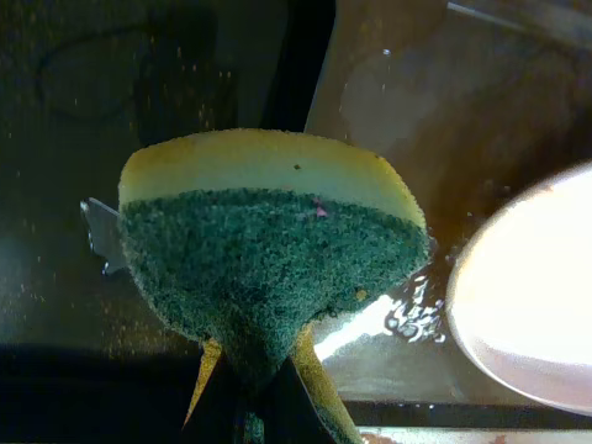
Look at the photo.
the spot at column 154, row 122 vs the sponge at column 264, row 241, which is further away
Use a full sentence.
Comparing the sponge at column 264, row 241 and the spot at column 154, row 122, the more distant object is the spot at column 154, row 122.
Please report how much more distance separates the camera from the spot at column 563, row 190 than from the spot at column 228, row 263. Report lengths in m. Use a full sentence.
Taking the spot at column 228, row 263 as the reference, the spot at column 563, row 190 is farther away by 0.188 meters.
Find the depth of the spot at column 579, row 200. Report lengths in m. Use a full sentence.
The camera sees the spot at column 579, row 200 at a depth of 0.269 meters.
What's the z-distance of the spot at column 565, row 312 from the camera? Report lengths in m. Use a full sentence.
The spot at column 565, row 312 has a depth from the camera of 0.315 meters.
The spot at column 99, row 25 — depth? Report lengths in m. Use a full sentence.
From the lens, the spot at column 99, row 25 is about 0.172 meters away.
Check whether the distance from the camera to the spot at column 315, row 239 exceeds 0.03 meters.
yes
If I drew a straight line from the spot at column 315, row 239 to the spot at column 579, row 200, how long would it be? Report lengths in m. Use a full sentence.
Taking depth into account, the spot at column 315, row 239 and the spot at column 579, row 200 are 0.262 meters apart.
